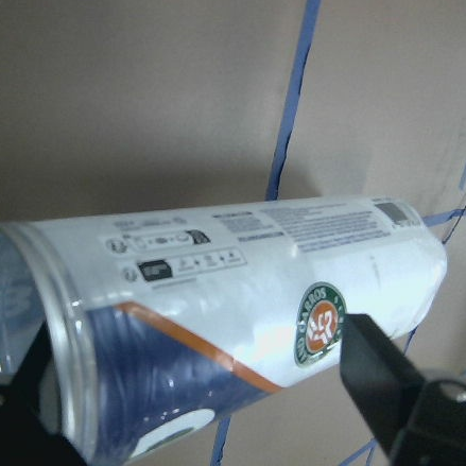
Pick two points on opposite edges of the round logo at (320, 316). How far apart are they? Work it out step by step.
Physical size ≈ 2.7 cm
Edge pixels: (315, 361), (325, 284)
Size in the image = √((325 - 315)² + (361 - 284)²) = 78 px
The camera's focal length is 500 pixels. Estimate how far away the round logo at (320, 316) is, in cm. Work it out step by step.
Distance = focal length · physical size / size in the image = 500 · 2.7 / 78 = 17.3 cm
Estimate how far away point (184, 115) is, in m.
0.201
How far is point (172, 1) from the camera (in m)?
0.180
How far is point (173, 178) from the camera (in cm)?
20.9
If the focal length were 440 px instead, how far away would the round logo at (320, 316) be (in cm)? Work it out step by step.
Distance = focal length · physical size / size in the image = 440 · 2.7 / 78 = 15.2 cm
